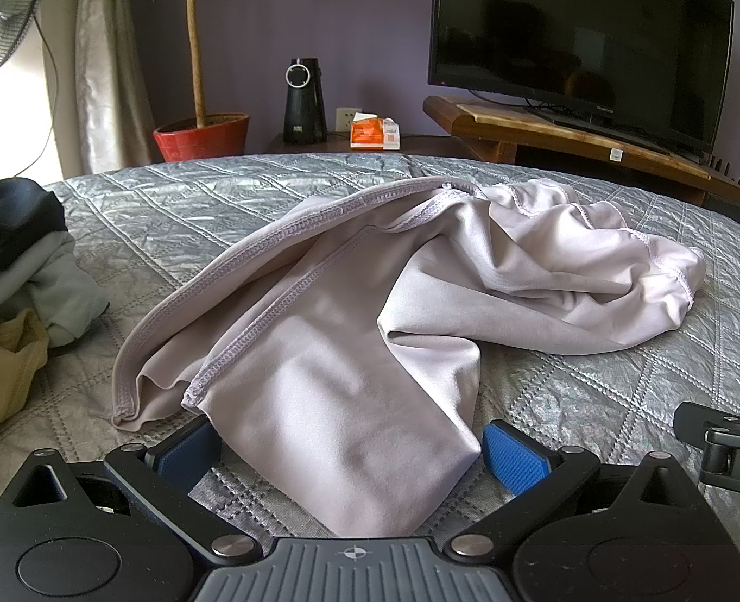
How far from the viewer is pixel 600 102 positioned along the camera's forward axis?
0.797m

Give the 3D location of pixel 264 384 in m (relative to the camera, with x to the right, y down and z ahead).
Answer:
(-0.038, 0.030, 0.115)

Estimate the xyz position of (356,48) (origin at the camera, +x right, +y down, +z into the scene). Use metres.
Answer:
(-0.028, -0.918, 0.995)

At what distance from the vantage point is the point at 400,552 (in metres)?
0.053

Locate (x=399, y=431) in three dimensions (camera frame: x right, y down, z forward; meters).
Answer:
(0.011, 0.045, 0.112)

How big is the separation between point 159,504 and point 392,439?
3.02 inches

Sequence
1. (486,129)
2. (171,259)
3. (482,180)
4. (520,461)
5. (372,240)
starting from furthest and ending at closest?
(486,129)
(482,180)
(171,259)
(372,240)
(520,461)

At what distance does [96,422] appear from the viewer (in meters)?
0.120

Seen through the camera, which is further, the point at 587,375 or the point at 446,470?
the point at 587,375

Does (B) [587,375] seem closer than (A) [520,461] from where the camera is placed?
No

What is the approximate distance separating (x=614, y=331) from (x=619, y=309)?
0.014 m

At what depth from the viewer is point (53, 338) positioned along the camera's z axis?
13.5 cm

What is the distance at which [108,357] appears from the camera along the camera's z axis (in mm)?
151

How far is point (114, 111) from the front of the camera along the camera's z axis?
71.1 cm

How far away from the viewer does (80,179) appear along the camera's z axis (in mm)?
371

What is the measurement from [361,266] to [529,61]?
3.317ft

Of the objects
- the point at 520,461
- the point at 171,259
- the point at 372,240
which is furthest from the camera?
the point at 171,259

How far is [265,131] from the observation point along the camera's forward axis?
1.106 meters

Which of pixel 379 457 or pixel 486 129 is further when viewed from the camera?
pixel 486 129

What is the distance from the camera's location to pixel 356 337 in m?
0.136

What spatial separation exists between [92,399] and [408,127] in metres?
1.351

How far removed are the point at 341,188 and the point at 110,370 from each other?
0.884 feet

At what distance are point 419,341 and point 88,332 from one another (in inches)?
7.81
